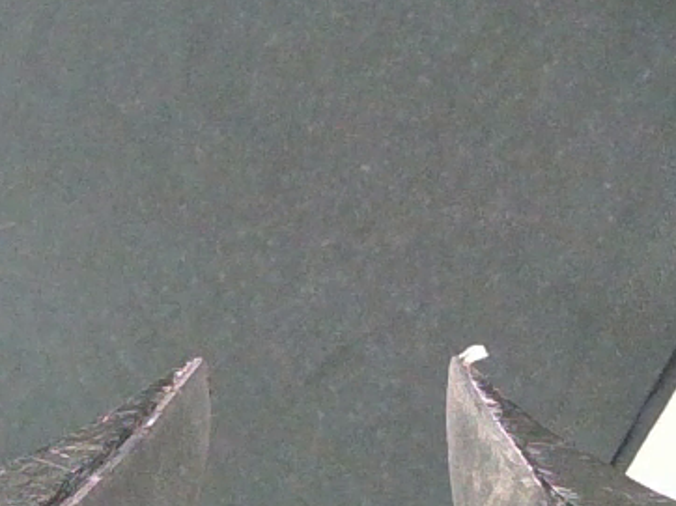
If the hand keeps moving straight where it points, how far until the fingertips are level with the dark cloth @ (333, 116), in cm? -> Roughly 13.8cm ahead of the tips.
